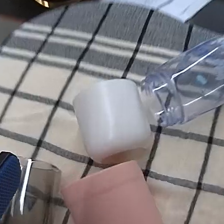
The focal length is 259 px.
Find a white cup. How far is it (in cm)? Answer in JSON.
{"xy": [111, 117], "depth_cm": 22.3}
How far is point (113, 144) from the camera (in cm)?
21.7
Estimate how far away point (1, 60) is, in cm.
32.8
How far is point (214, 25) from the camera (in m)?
0.48
